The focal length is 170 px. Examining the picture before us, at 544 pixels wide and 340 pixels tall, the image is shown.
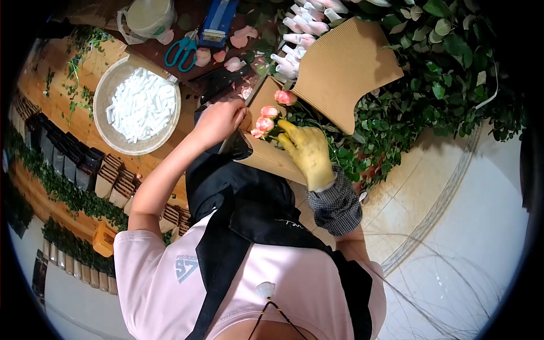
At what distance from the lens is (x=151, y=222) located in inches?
11.43

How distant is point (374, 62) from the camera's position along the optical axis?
29.0 cm

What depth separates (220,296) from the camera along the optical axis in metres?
0.137

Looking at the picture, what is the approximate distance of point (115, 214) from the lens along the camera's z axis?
3.560 ft

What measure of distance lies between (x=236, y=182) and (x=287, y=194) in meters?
0.145

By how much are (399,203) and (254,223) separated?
1.066 metres

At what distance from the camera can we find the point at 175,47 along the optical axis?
297 millimetres

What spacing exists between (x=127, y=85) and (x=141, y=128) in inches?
11.30

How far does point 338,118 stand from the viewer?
1.197ft

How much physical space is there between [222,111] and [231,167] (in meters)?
0.149

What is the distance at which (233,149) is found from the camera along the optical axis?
0.506 meters

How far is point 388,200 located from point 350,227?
80.7 centimetres

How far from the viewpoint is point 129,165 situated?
1.129 metres

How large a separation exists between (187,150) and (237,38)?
0.298 metres

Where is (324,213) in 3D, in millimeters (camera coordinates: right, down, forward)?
(128, 104, 378)

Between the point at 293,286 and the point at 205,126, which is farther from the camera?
the point at 205,126

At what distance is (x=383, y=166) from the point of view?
2.856 ft

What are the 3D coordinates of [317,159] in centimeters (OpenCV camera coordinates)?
(9.6, -1.8, 33.5)

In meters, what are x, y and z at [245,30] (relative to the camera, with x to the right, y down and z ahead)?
(-0.057, -0.340, 0.328)
